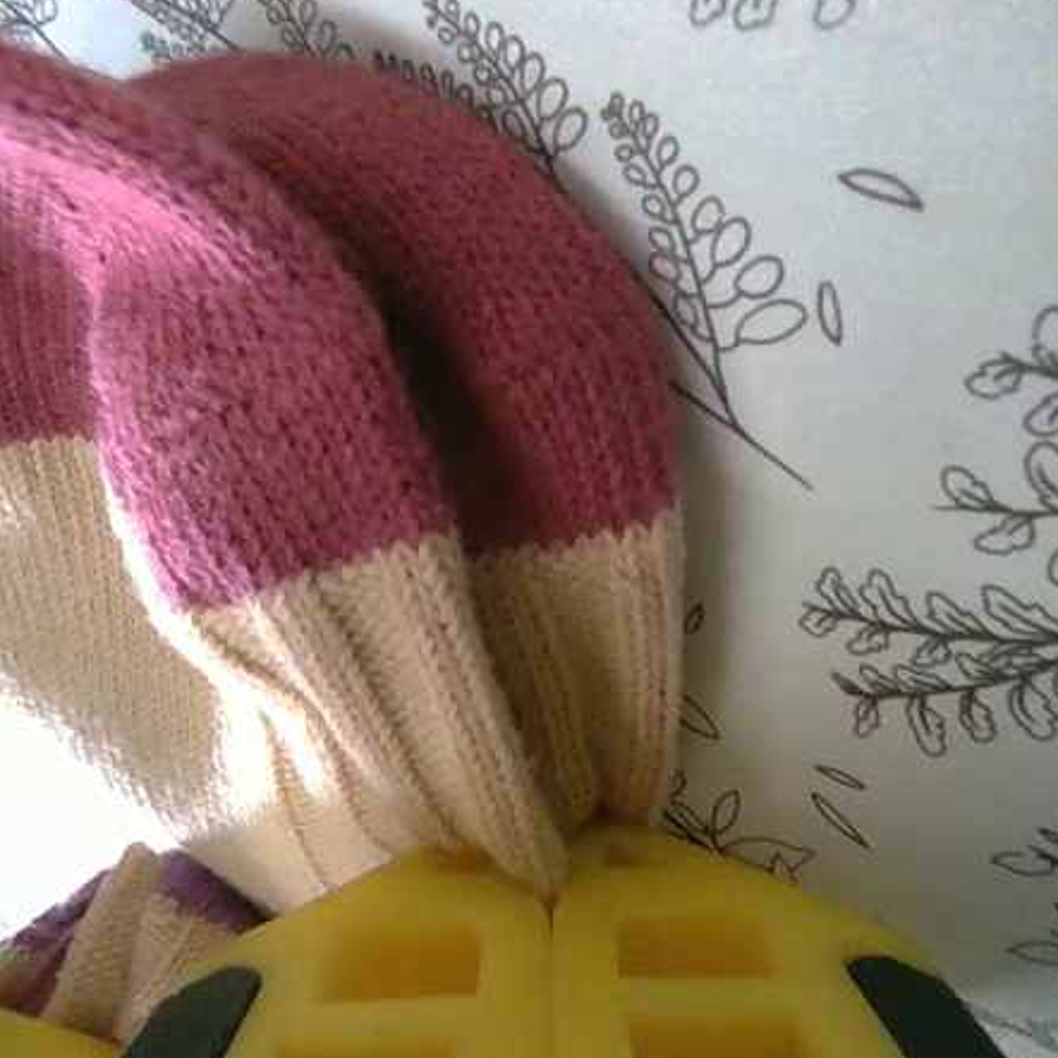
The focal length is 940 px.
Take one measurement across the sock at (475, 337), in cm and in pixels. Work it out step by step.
Actual size ~ 5.5 cm
Opposite edges: (315, 63), (678, 685)
Size in the image = sqrt((678 - 315)**2 + (685 - 63)**2) = 720 px
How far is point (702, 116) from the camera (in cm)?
5.8
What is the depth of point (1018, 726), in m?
0.063
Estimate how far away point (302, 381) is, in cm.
6.1
